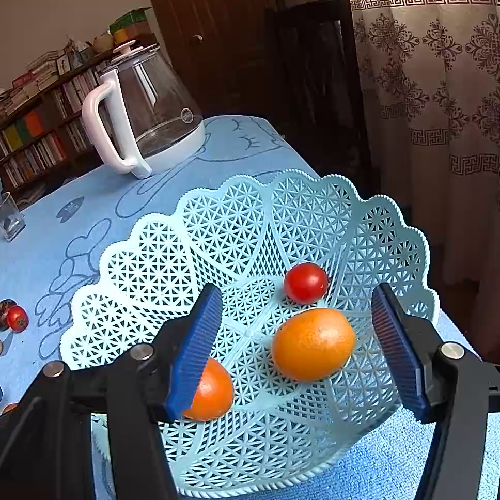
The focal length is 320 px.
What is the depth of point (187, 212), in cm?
24.3
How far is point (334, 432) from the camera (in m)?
0.11
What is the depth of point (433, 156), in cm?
82.7
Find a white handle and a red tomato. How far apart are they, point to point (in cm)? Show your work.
White handle: pixel (109, 91), depth ~ 36.8 cm
Red tomato: pixel (304, 282), depth ~ 19.3 cm
Gap in the image plane ~ 33.7 cm
Depth gap = 36.8 - 19.3 = 17.5 cm
Distance = sqrt(gap in the image plane**2 + depth gap**2) = sqrt(33.7**2 + 17.5**2) = 38.0 cm
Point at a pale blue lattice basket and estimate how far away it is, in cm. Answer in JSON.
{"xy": [235, 236], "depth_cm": 24.7}
